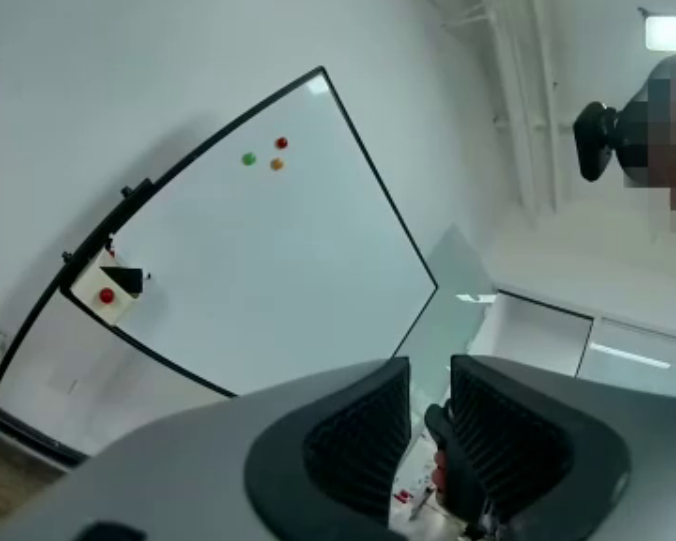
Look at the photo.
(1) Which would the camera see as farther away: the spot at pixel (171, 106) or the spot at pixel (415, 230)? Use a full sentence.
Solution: Ranking the spot at pixel (171, 106) and the spot at pixel (415, 230) by depth, the farther comes out as the spot at pixel (415, 230).
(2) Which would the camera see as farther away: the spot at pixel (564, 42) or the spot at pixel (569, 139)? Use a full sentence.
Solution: Ranking the spot at pixel (564, 42) and the spot at pixel (569, 139) by depth, the farther comes out as the spot at pixel (569, 139).
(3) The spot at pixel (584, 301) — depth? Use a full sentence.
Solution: From the lens, the spot at pixel (584, 301) is about 1.90 m away.
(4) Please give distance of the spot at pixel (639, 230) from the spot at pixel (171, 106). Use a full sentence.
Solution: From the spot at pixel (639, 230) to the spot at pixel (171, 106) it is 3.64 m.
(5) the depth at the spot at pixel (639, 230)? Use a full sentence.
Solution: The spot at pixel (639, 230) is at a depth of 1.78 m.
